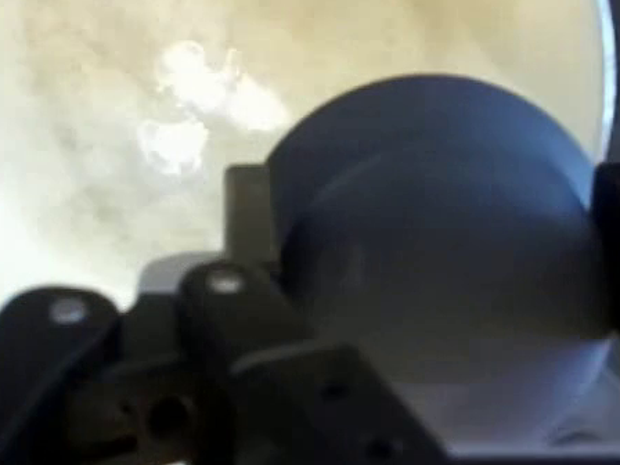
What's the range from the camera to point (331, 169) in centimeters? Answer in a sentence.
Answer:
From the viewpoint of this photo, point (331, 169) is 15.7 centimetres away.
Could you tell me how far apart point (87, 371) and point (193, 449) really are in centimeters? Answer in a sentence.
Answer:
Measured in 3D, the distance from point (87, 371) to point (193, 449) is 2.0 centimetres.
How far is point (331, 169) to point (545, 248) in centimeters? Answer in a sentence.
Answer:
The 3D distance between point (331, 169) and point (545, 248) comes to 3.4 centimetres.
